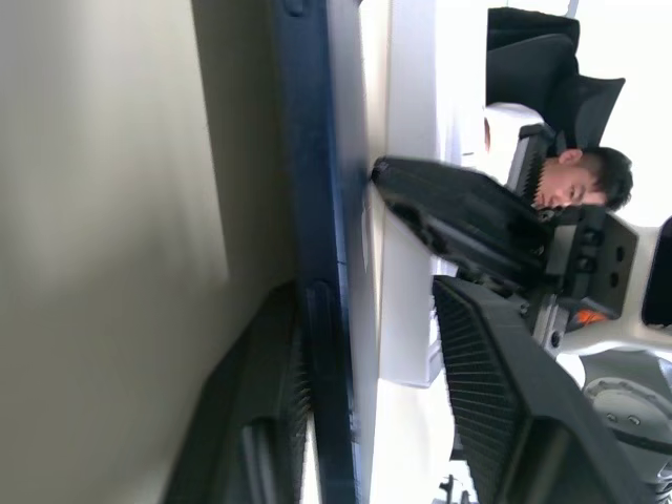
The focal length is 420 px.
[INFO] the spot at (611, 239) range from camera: 0.14 m
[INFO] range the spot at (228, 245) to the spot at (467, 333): 0.05 m
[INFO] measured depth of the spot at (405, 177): 0.13 m
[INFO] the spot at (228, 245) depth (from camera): 0.08 m
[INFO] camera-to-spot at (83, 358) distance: 0.06 m
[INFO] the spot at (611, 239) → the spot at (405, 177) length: 0.07 m
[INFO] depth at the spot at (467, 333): 0.08 m
